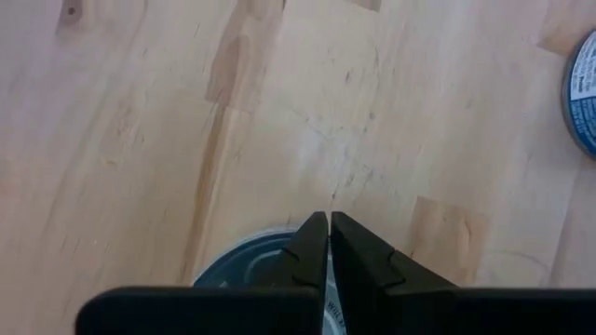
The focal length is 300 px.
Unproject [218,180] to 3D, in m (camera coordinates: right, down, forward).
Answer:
(-0.036, 0.005, 0.133)

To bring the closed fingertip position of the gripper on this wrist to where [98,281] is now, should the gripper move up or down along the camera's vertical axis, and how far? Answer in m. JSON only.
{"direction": "down", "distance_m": 0.029}

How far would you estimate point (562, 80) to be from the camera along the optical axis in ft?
0.511

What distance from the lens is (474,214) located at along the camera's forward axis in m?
0.152

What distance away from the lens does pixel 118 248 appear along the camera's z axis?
12.8 centimetres

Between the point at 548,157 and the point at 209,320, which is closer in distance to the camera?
the point at 209,320

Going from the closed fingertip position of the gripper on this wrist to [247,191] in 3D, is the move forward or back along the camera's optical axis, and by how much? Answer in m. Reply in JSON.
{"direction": "forward", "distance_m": 0.025}

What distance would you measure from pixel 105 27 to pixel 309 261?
0.127 meters

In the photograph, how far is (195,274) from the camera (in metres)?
0.133

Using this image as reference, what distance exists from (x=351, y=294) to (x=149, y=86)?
11.4cm

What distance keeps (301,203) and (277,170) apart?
1.8 centimetres

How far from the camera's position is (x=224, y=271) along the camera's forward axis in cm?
13.4

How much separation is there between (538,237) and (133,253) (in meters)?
0.200

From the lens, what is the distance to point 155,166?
5.06 inches

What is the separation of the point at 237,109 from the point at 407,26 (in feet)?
0.292

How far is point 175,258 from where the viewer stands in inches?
5.18

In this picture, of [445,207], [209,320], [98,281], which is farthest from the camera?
[445,207]

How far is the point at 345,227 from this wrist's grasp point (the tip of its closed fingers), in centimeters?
1.9

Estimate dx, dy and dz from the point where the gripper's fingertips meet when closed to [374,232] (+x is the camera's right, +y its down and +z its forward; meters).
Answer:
(0.025, 0.011, 0.035)

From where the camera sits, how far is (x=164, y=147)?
129 mm

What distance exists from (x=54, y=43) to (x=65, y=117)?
0.030 meters

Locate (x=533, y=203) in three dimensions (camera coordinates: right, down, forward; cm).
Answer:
(12.2, 1.7, 15.7)

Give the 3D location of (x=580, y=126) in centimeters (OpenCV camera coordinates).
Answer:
(14.2, -2.2, 15.2)

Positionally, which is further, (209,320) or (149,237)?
(149,237)

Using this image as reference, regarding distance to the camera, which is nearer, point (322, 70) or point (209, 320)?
point (209, 320)

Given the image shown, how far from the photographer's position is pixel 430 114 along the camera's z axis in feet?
0.478

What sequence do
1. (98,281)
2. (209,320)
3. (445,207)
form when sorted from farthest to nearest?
(445,207)
(98,281)
(209,320)
